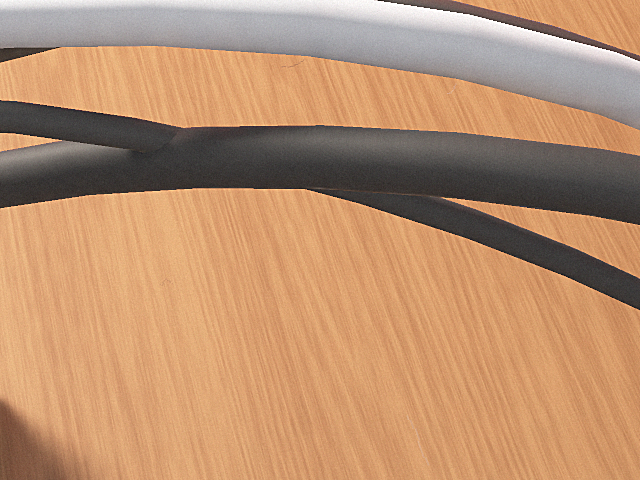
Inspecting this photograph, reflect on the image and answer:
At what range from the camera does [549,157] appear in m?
0.253

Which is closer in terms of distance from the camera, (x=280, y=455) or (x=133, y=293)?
(x=280, y=455)

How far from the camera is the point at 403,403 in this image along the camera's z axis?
51.1 cm

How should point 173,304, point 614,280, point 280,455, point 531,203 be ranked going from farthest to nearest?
point 173,304 → point 280,455 → point 614,280 → point 531,203

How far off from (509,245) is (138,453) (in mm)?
230

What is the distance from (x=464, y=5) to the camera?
1.131ft

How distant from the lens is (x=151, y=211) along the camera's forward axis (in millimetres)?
558

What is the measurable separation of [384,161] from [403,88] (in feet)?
1.140

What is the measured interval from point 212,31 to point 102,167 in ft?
0.118

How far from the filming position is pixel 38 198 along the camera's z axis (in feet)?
0.984

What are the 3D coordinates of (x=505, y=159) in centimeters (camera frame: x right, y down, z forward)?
(3.1, -1.3, 25.4)

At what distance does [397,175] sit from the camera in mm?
261

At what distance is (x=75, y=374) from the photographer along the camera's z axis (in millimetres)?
512

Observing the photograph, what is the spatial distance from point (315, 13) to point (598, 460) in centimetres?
27.5

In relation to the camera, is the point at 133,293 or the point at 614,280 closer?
the point at 614,280

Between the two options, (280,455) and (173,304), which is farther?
(173,304)

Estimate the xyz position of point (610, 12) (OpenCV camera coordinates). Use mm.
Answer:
(122, -96, 638)

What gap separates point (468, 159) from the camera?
0.839 feet

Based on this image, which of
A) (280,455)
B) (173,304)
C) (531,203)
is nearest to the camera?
(531,203)

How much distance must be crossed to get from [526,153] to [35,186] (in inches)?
3.94

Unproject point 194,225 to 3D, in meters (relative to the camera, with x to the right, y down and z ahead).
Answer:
(-0.046, -0.005, 0.555)

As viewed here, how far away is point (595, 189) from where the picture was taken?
0.250 metres

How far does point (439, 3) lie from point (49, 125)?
10.6cm
